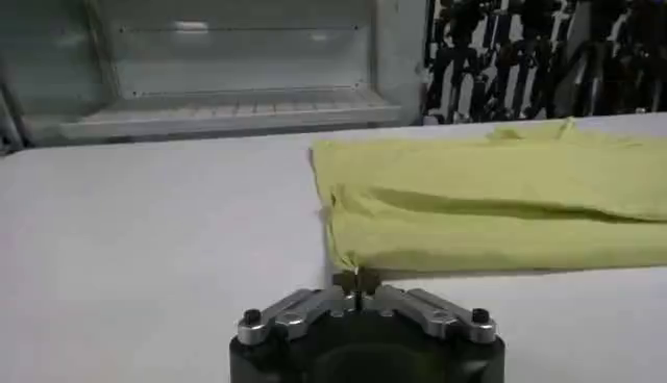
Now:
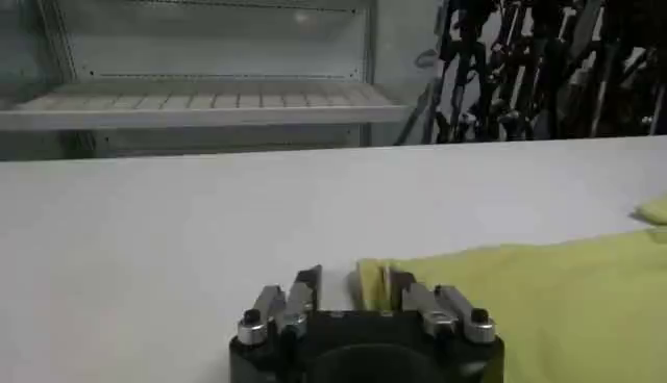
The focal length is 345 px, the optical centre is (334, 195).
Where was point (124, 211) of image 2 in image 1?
[169, 168]
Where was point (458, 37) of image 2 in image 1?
[451, 44]
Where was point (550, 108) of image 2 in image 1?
[548, 106]
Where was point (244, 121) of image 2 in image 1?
[261, 124]
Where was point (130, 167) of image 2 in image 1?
[172, 145]
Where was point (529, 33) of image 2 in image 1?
[520, 38]
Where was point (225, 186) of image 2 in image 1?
[239, 154]
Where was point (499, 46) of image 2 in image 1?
[486, 50]
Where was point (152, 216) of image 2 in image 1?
[188, 171]
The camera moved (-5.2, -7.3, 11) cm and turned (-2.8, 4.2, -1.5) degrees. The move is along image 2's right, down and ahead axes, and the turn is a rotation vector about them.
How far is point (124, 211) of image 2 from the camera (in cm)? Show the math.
Same point in image 1: (169, 168)
Lens distortion: small
Without the rotation = (169, 168) rotated by (2.8, -4.2, 1.5) degrees = (137, 145)
Disparity in y = 145 - 211 = -66 px
Pixels from centre = 145 - 195 = -50 px
Depth = (focal length × move down - pixels from centre × move ahead) / disparity = (345 × (-7.3) - (-50) × 11) / (-66) = (-2518.5 - (-550)) / (-66) = -1968.5 / (-66) = 29.8 cm
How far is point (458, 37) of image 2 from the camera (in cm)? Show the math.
Same point in image 1: (451, 44)
Lens distortion: small
Without the rotation = (451, 44) rotated by (2.8, -4.2, 1.5) degrees = (430, 30)
Disparity in x = 430 - 458 = -28 px
Pixels from centre = 430 - 334 = 96 px
Depth = (focal length × move right - pixels from centre × move ahead) / disparity = (345 × (-5.2) - 96 × 11) / (-28) = (-1794 - 1056) / (-28) = -2850 / (-28) = 101.8 cm
